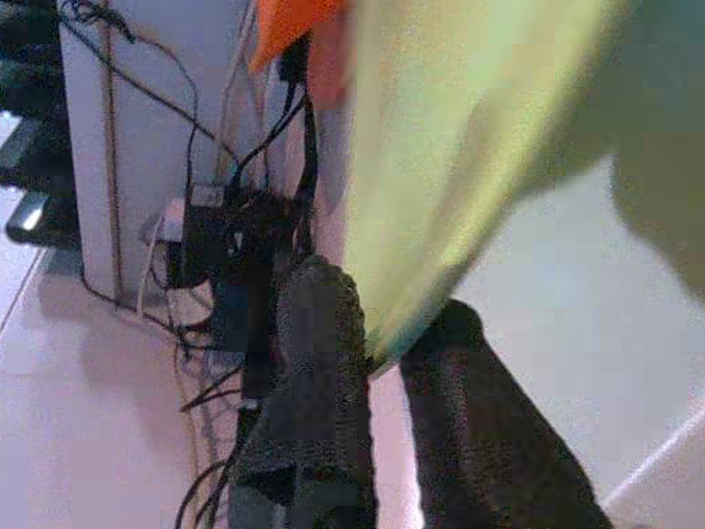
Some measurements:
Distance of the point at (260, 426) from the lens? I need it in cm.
7.0cm

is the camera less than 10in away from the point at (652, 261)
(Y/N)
Y

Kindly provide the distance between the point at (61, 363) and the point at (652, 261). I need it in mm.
720mm

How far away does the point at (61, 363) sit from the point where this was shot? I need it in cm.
67.9cm

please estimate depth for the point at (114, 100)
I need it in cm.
58.0cm

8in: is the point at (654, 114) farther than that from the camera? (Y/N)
N

